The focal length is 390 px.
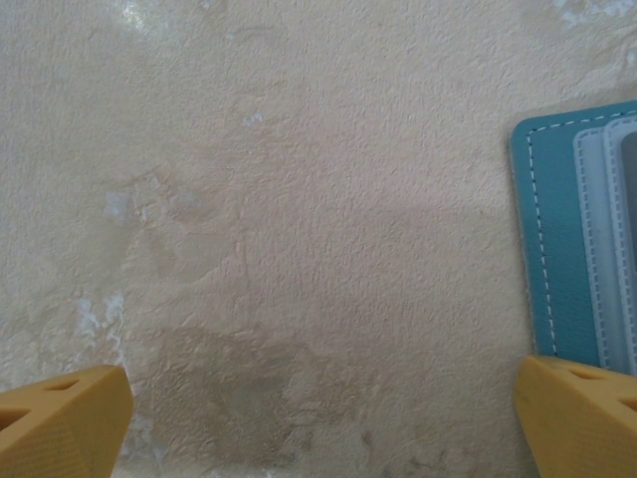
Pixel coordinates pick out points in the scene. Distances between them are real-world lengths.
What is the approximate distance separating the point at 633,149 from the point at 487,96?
0.112 ft

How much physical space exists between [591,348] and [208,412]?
0.310 feet

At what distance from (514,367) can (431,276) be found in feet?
0.10

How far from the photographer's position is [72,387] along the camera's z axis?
0.259 feet

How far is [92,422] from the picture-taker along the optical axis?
81mm

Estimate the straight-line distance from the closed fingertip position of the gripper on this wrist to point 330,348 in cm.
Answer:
0.9

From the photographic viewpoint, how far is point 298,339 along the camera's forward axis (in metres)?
0.10

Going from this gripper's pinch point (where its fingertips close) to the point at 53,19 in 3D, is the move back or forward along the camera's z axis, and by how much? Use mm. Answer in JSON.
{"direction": "forward", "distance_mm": 18}

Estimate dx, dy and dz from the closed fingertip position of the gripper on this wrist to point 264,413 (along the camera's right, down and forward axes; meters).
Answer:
(-0.014, 0.012, 0.007)

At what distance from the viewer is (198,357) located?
103 millimetres

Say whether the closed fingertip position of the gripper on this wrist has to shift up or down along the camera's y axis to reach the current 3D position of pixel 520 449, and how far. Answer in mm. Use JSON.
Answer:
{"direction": "down", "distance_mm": 18}

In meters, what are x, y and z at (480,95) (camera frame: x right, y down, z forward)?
(0.042, -0.036, 0.099)

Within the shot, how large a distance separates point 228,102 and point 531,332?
3.86 inches

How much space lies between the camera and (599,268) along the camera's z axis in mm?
86

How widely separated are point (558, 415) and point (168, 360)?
0.302 ft

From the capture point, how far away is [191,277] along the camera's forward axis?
0.341 feet

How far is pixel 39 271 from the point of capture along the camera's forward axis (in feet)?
0.36

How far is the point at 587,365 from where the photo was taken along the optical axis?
0.270 feet

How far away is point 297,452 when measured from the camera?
99 millimetres

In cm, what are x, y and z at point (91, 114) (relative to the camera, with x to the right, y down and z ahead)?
(-6.3, -3.5, 10.9)

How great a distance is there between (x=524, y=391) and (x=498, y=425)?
0.47 inches

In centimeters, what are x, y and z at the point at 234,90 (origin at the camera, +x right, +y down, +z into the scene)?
(-2.2, -4.0, 10.5)
